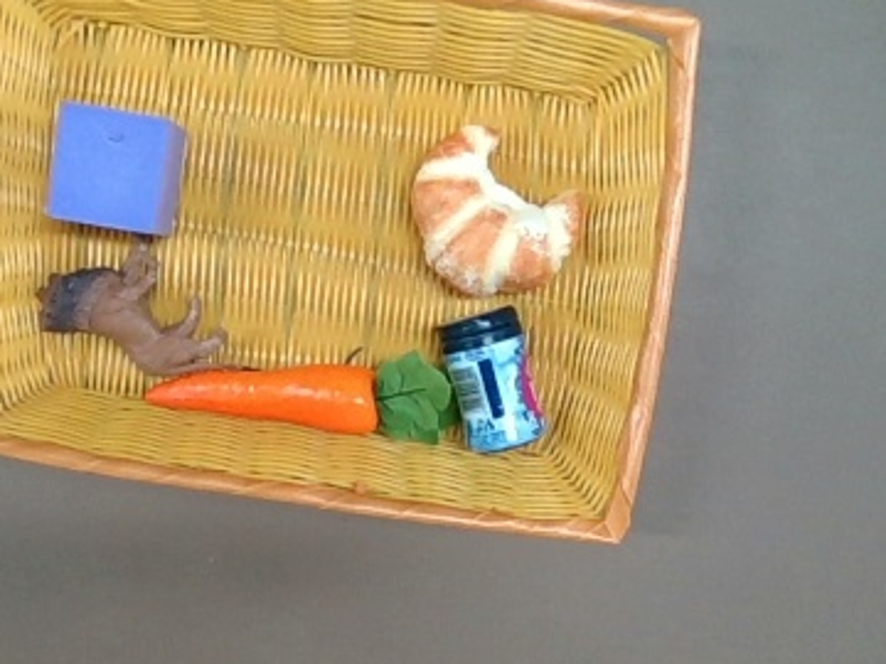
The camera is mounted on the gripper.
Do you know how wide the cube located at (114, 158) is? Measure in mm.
68 mm
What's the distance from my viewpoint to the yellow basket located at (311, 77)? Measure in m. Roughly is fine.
0.56 m
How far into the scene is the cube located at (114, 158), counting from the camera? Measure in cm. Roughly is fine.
52 cm
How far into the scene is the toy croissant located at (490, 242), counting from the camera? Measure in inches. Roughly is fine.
21 in
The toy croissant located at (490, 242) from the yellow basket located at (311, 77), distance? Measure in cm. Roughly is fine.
15 cm
